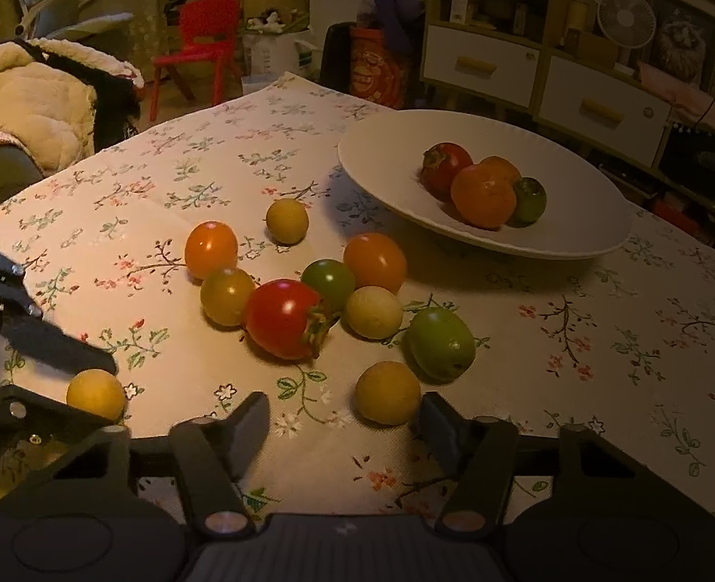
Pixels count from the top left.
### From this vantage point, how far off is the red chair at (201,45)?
1.398 m

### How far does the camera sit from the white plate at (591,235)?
0.224 m

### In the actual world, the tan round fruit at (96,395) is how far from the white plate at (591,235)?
0.282 m

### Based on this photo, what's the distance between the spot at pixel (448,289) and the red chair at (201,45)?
1.732 m

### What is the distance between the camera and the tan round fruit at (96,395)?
0.135 m

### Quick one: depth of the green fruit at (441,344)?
0.164 m

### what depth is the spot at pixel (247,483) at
0.133 m

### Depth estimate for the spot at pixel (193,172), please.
0.318 m

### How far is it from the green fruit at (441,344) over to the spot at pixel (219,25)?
1.792 m

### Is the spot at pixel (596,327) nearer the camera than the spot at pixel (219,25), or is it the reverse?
The spot at pixel (596,327)

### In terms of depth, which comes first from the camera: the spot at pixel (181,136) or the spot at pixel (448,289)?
The spot at pixel (448,289)

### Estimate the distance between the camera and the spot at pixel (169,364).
0.175 m

